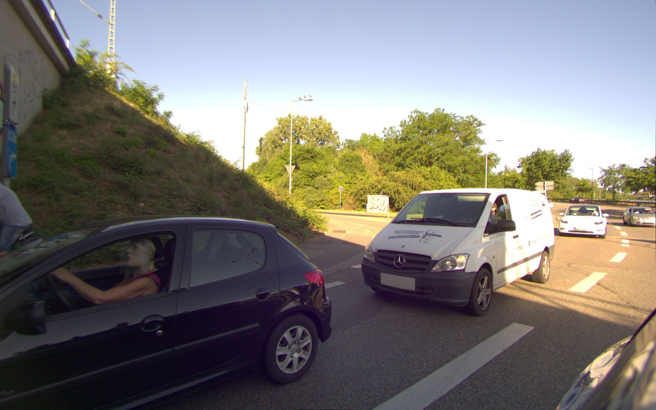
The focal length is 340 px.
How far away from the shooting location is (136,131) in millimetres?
12479

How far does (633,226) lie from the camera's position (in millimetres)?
23498

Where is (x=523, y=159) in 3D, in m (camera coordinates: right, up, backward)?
(30.55, 6.21, -51.86)

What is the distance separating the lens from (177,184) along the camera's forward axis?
10.4 meters

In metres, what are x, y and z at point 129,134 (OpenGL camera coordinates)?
(-6.87, 2.26, -12.01)

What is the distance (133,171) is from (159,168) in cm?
71

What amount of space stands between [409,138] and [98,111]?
46.7 metres

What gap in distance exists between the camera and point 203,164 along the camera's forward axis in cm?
1240

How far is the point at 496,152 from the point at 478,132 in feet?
12.8

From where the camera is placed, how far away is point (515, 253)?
562 cm

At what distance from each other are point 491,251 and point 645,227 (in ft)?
87.1

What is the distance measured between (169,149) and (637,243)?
19.3 m

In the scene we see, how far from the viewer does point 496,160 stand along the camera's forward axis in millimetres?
45841

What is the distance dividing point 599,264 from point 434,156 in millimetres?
39812

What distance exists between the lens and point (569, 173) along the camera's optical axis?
4173cm

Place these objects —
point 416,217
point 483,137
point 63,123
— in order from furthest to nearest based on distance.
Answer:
1. point 483,137
2. point 63,123
3. point 416,217

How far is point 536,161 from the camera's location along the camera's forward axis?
4160 cm

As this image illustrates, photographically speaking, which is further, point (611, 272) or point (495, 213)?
point (611, 272)

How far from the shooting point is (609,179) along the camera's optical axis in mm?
75136

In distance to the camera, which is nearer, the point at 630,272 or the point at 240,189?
the point at 630,272

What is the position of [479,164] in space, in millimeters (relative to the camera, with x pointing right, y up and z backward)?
(21629, 4850, -47027)

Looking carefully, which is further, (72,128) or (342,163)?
(342,163)

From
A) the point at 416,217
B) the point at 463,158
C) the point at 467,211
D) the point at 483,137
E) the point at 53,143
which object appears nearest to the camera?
the point at 416,217
